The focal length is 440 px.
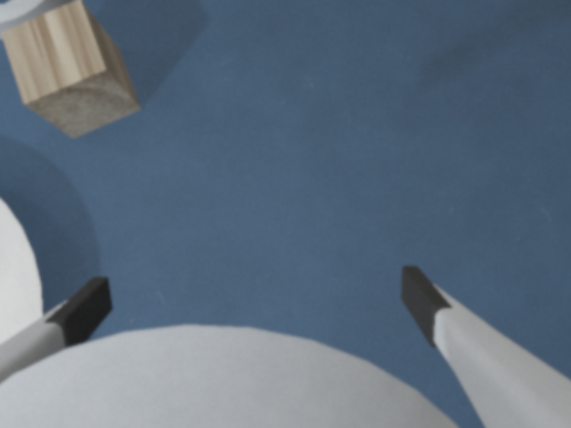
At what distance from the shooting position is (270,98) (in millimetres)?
278

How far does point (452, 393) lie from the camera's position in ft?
0.765

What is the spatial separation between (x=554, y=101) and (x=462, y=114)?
0.178ft

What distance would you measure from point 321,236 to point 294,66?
0.111 m

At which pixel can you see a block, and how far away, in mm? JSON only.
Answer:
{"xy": [70, 70], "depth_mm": 239}

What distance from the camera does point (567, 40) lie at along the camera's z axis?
27.0 centimetres

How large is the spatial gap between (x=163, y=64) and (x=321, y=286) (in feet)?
0.574

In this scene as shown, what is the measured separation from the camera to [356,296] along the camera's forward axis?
24.8 cm

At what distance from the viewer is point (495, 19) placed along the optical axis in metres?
0.277

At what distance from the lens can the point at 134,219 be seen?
0.269 m

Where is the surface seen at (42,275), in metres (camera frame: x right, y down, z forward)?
(-0.146, 0.038, 0.266)

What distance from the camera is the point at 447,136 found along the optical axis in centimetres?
26.4

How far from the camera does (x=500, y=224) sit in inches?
9.84

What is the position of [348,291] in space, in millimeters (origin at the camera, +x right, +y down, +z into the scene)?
(36, 44, 249)
